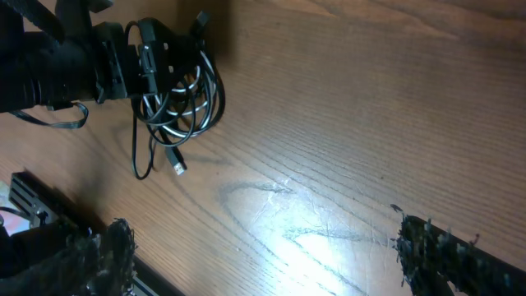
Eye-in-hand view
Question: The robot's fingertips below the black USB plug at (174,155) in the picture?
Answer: yes

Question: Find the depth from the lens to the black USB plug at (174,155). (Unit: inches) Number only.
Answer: 13.3

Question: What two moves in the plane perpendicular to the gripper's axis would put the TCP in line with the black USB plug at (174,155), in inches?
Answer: left: 4.4 / down: 3.1

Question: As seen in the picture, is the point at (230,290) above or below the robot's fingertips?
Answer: below

